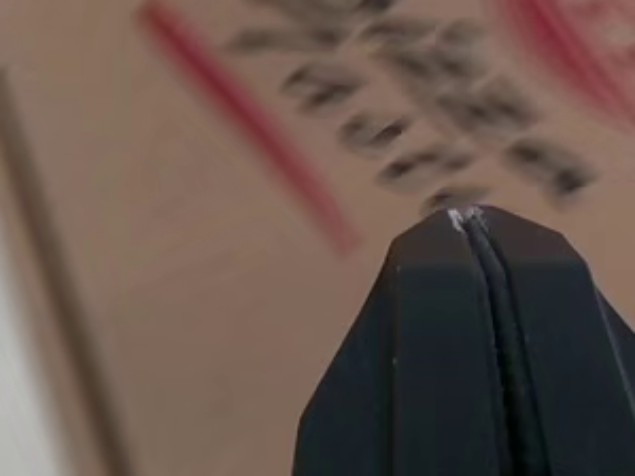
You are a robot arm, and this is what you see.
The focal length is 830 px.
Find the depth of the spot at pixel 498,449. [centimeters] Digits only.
6.0
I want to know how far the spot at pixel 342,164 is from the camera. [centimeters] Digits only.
13.6
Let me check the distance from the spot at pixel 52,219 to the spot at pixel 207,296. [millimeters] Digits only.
26
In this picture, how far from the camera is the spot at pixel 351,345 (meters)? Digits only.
0.073
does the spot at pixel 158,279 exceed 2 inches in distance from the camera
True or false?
true
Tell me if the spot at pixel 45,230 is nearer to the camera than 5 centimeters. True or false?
false
